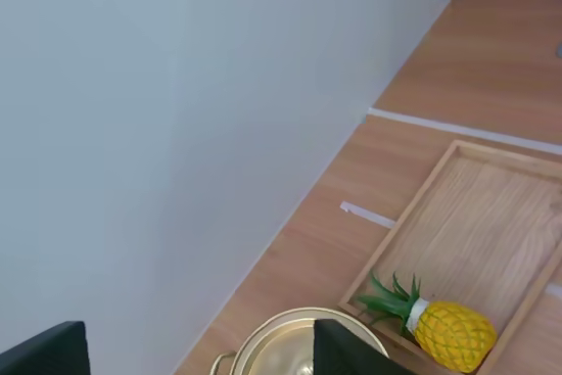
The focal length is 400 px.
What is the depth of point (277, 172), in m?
0.53
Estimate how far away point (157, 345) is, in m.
0.50
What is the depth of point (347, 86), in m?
0.56
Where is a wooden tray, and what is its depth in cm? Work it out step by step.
Location: (478, 232)
Opposite edges: (408, 207), (538, 293)
Size in the image = √((538 − 408)² + (293 − 207)²) = 156 px
Actual size ≈ 15.6 cm
Distance = focal length × actual size ÷ size in the image = 400 × 15.6 ÷ 156 = 40.0 cm
